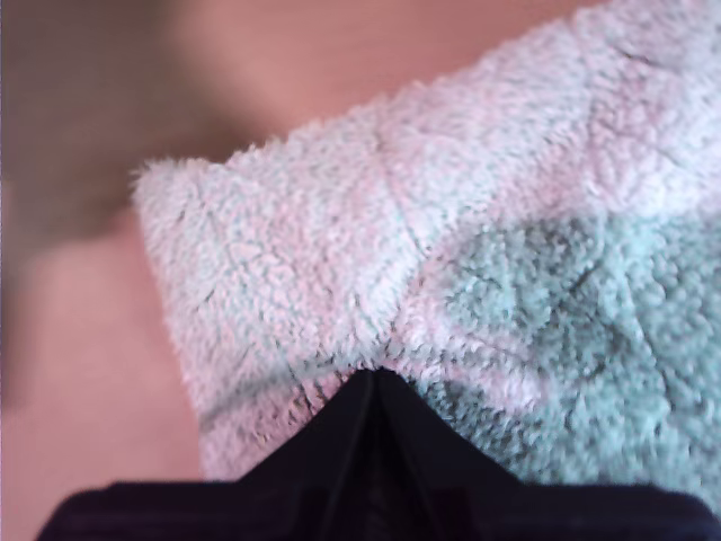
What's the z-distance of pixel (203, 463) from the camera?
Answer:
13.1 cm.
Does pixel (644, 18) sit beyond the 5.2 cm mark from the camera? (yes/no)
Answer:
Yes.
What distance separates pixel (310, 335) from the camera?
Answer:
12.5 cm.
Looking at this photo, what's the depth of pixel (208, 237)?
Answer:
13.2 cm.
